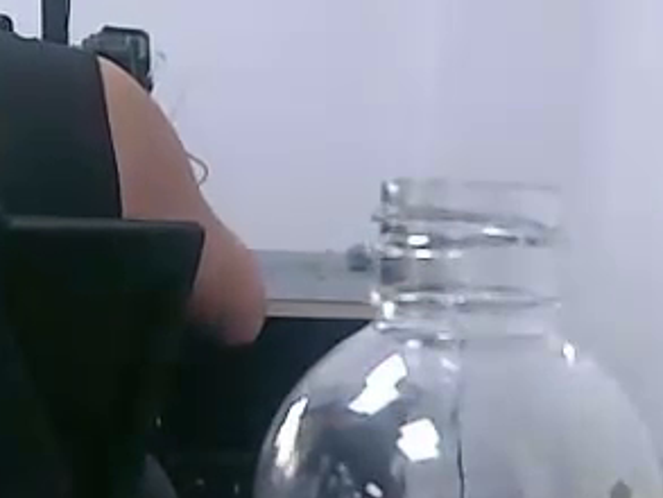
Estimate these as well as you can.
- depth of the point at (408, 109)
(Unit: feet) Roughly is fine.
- 6 feet
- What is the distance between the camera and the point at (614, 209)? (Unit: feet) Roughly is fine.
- 5 feet
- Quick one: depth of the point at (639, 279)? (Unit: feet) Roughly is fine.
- 5 feet
